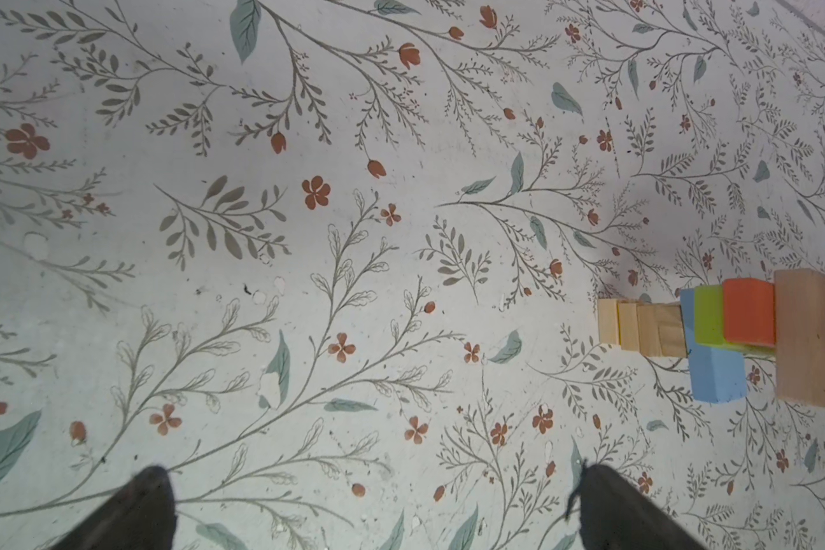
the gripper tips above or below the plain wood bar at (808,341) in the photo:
Below
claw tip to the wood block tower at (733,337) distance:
21.8 centimeters
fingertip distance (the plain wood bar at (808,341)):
22.6 centimeters
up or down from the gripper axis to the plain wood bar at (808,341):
Down
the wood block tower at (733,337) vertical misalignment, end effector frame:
Down: 5.0 centimeters
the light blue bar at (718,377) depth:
24.1 centimeters
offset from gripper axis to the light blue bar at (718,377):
Right: 19.1 centimeters / down: 8.2 centimeters
